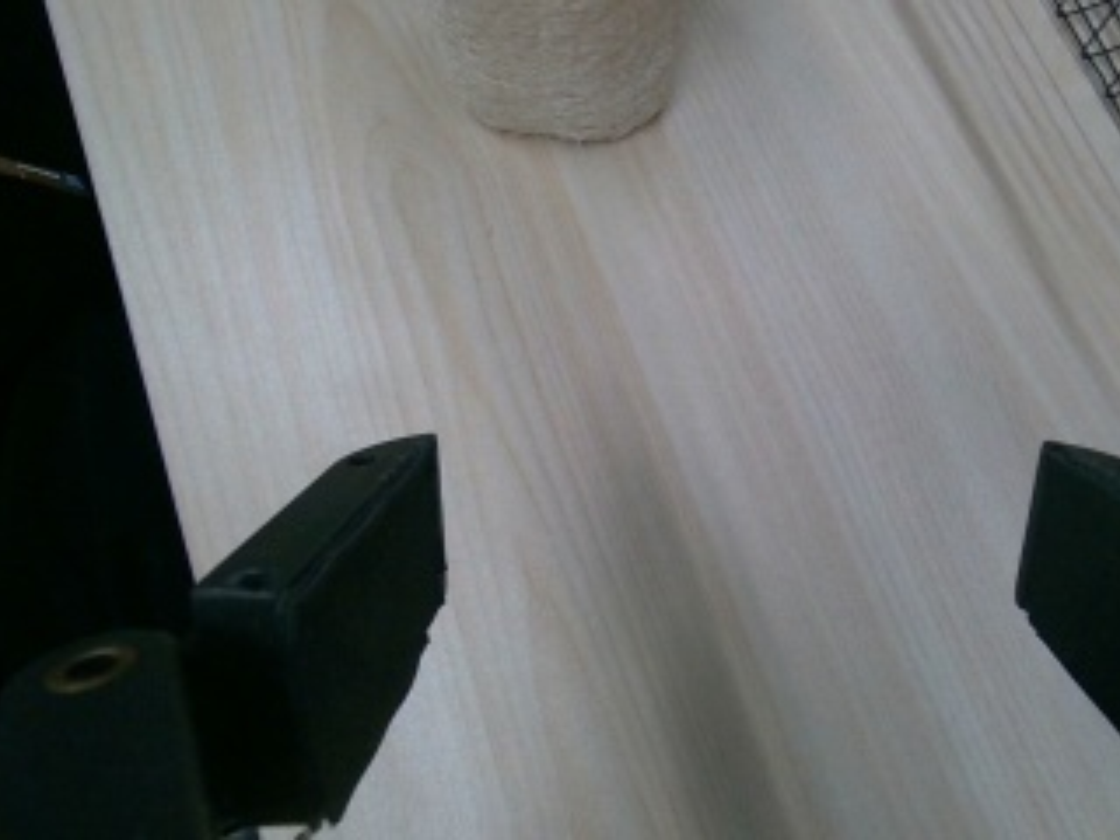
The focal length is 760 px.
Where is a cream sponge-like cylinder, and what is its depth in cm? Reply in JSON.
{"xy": [568, 61], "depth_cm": 16.2}
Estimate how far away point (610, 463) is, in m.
0.170
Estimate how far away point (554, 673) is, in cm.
15.9
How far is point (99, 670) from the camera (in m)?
0.062
